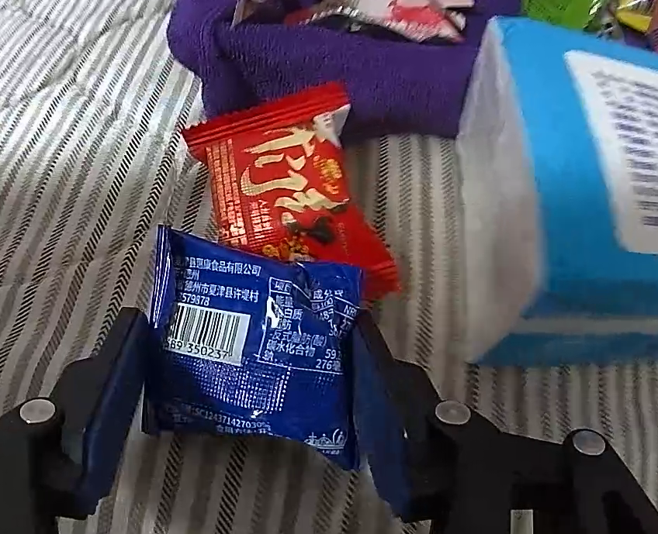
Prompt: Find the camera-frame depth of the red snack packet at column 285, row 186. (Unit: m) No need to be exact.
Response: around 0.13 meters

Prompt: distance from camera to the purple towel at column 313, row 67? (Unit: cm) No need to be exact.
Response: around 14 centimeters

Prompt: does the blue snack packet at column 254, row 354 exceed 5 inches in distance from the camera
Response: no

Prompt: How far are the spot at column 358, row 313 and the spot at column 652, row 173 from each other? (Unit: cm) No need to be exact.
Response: around 8 centimeters

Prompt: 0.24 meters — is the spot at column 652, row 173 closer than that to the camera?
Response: yes

